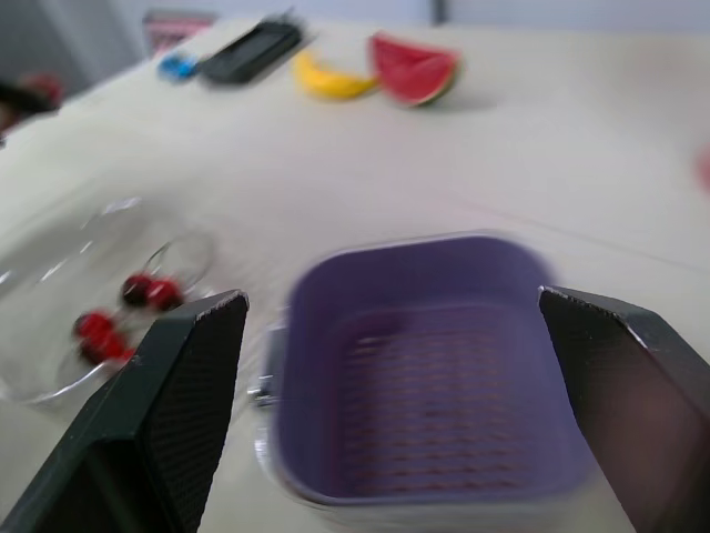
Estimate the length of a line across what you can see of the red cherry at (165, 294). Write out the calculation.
Real span: about 2.7 cm
Opposite edges: (148, 294), (181, 294)
Span in the image = 181 - 148 = 33 px
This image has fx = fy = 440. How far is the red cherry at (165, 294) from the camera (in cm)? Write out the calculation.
Depth = focal length * real span / span in the image = 440 * 2.7 / 33 = 36.0 cm
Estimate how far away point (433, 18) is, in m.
0.832
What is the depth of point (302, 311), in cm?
25.0
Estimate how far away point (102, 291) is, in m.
0.413
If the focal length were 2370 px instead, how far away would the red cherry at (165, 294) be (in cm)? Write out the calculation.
Depth = focal length * real span / span in the image = 2370 * 2.7 / 33 = 193.9 cm
